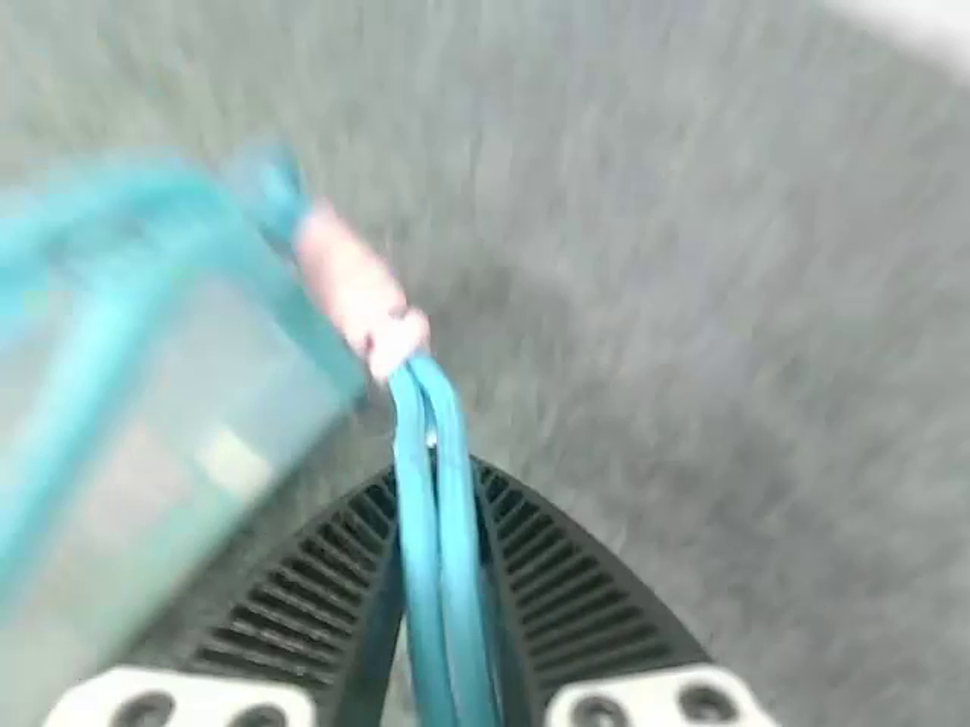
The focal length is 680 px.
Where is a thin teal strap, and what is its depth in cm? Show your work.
Location: (425, 409)
Endpoints: (401, 545), (477, 536)
Span in the image = √((477 − 401)² + (545 − 536)²) = 77 px
Physical span ≈ 1.3 cm
Depth = focal length × physical span ÷ span in the image = 680 × 1.3 ÷ 77 = 11.5 cm
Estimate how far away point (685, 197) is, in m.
0.26
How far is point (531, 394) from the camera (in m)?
0.23
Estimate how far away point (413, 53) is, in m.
0.26
